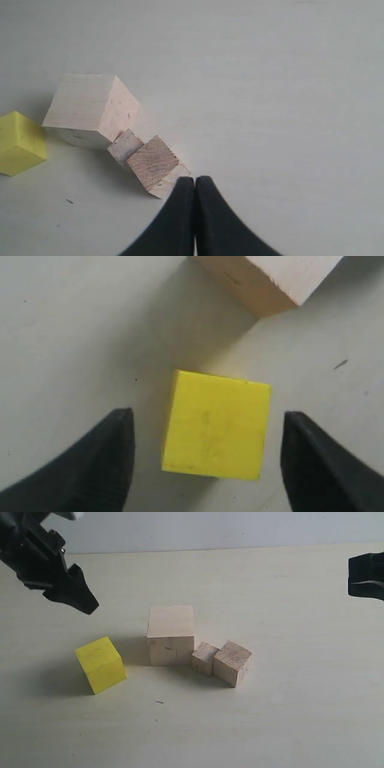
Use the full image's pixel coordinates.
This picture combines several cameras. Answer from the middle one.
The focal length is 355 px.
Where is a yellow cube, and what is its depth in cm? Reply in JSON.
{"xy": [217, 425], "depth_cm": 21.0}
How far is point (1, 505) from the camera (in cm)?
6.4
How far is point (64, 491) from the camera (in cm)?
7.0
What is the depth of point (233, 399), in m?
0.213
